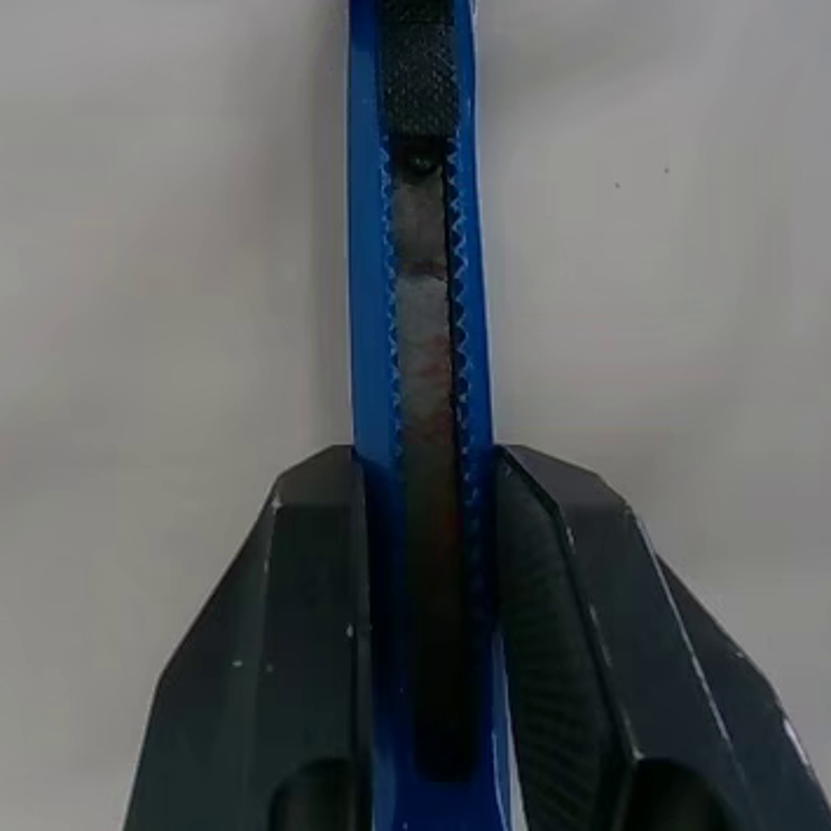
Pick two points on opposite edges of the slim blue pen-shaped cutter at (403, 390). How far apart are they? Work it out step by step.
Actual size ≈ 1.4 cm
Edges: (351, 393), (487, 387)
Size in the image = sqrt((487 - 351)^2 + (393 - 387)^2) = 136 px
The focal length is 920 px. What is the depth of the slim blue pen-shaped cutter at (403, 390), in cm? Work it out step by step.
Distance = focal length * actual size / size in the image = 920 * 1.4 / 136 = 9.5 cm
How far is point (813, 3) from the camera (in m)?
0.127
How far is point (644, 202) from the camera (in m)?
0.117
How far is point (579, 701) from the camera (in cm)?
6.5
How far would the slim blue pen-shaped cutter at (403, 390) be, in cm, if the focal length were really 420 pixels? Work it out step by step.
Distance = focal length * actual size / size in the image = 420 * 1.4 / 136 = 4.3 cm
